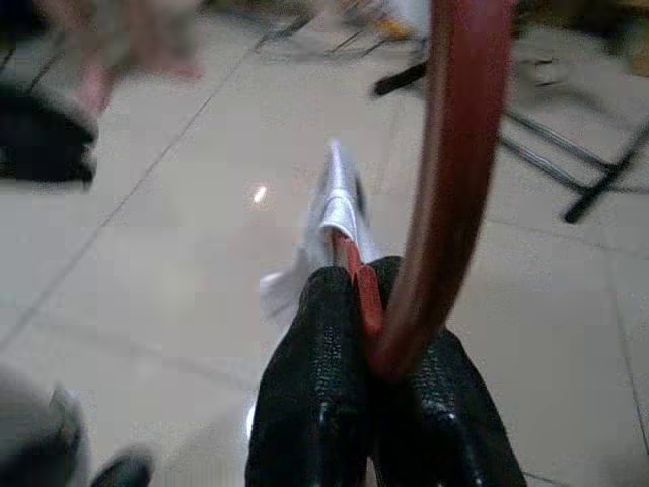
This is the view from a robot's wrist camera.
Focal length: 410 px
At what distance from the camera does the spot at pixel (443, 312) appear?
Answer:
5.6 cm.
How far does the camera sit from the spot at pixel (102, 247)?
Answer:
89.7 cm.
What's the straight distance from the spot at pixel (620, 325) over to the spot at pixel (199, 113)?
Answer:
116.4 cm.
